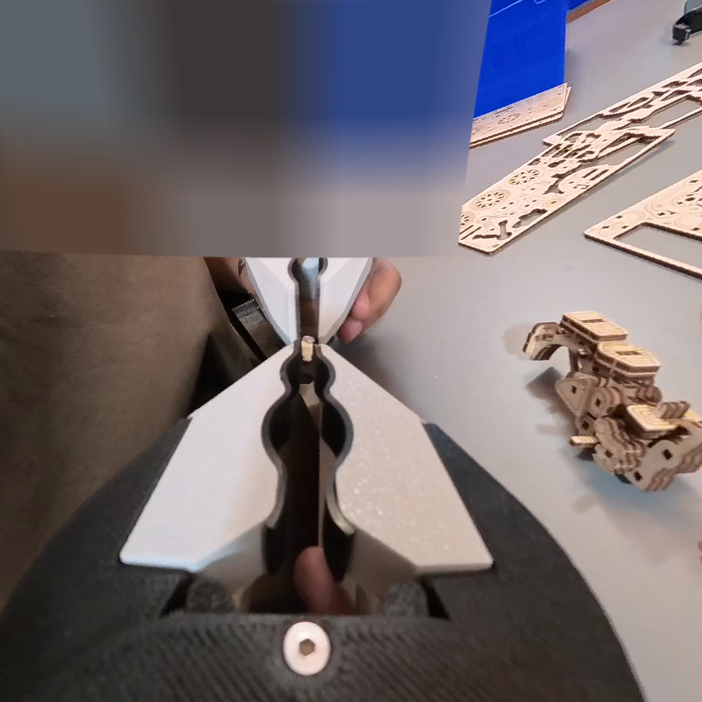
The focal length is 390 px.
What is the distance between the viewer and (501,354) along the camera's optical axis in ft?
0.78

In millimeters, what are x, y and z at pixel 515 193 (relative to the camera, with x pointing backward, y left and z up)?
(-371, -140, 136)

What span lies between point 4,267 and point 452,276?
0.28 metres

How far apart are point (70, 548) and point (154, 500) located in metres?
0.01

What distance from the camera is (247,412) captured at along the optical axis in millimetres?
94

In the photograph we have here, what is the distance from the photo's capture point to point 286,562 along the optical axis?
0.19 m

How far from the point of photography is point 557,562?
6.6cm

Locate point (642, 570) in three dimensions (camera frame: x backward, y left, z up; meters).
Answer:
(-0.138, -0.098, -0.076)

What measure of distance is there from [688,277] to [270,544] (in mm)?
262

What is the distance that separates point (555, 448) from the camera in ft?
0.60

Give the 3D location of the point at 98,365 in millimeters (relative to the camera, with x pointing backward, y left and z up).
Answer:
(-171, 120, -7)

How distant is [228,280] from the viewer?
339mm

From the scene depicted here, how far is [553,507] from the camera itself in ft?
0.54

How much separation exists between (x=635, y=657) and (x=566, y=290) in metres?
0.19

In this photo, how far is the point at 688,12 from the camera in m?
0.48

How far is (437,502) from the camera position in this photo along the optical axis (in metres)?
0.07

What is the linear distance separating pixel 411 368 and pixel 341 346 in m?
0.07

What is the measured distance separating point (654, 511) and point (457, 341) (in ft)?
0.44
